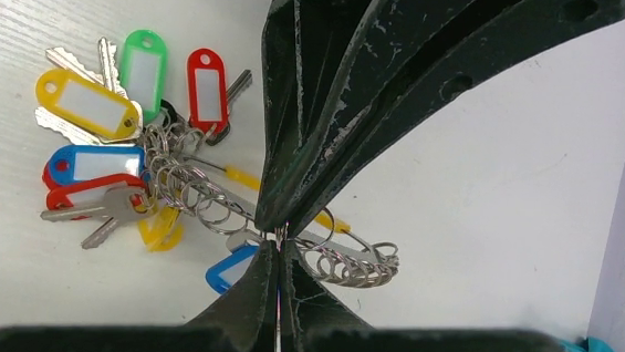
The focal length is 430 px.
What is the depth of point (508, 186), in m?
0.41
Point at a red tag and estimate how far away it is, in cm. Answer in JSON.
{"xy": [205, 65], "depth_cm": 24.6}
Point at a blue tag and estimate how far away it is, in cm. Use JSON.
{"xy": [75, 164], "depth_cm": 20.9}
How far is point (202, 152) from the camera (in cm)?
25.0
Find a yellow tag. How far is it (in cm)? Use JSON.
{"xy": [75, 99], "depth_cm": 21.1}
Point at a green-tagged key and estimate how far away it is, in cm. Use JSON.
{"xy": [144, 59], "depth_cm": 22.9}
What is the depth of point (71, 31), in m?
0.21
